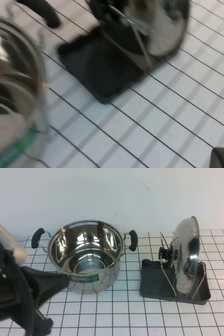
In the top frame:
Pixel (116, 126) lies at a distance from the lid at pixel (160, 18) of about 18 centimetres.
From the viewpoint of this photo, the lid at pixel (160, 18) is 40 centimetres away.
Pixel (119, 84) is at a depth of 50 centimetres.
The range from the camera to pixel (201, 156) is 43 centimetres.
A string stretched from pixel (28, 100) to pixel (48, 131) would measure 7 centimetres.
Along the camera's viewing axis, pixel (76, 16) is 60 centimetres out.
